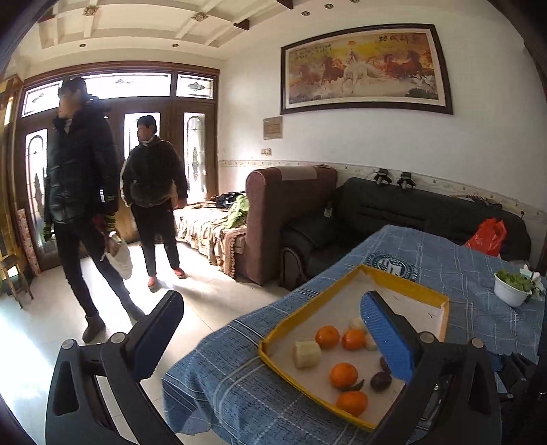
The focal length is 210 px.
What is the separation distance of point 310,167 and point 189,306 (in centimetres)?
149.0

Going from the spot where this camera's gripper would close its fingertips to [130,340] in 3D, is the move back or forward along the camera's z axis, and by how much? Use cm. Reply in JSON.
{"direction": "back", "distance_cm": 7.2}

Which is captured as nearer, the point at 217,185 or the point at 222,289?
the point at 222,289

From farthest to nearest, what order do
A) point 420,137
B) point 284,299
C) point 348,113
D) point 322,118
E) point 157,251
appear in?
point 157,251, point 322,118, point 348,113, point 420,137, point 284,299

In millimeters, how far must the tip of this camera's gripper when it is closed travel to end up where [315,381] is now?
190

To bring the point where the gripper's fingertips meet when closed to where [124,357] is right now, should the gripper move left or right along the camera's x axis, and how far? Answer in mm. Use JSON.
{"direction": "left", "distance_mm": 52}

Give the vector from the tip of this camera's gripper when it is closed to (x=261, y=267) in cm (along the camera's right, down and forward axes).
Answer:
(-8.4, 25.0, 147.5)

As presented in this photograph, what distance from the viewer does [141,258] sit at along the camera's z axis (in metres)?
2.047

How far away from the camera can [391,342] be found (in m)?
0.069

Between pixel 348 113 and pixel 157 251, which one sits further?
pixel 157 251

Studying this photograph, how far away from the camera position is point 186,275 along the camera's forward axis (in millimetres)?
1807

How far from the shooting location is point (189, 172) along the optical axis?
2.968m

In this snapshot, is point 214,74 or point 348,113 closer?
point 348,113

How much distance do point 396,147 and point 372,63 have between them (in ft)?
2.902

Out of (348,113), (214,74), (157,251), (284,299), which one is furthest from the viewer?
(214,74)

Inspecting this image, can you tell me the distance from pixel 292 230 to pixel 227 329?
1.251 meters

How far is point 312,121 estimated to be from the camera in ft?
6.743

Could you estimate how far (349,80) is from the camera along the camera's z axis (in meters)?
1.597

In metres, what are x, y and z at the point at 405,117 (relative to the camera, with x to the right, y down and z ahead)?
(1.181, -1.002, 1.385)

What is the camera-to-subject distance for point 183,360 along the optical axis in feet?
0.839

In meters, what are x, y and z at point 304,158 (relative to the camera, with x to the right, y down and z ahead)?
(0.362, -0.807, 2.254)

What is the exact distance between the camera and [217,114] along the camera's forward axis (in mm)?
3040

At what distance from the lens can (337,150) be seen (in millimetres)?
1953

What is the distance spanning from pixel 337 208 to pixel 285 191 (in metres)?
0.556

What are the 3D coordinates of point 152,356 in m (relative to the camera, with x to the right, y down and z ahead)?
(-0.049, 0.051, 0.063)

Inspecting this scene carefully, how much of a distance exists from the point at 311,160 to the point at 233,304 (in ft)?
5.480

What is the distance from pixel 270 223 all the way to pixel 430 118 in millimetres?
1675
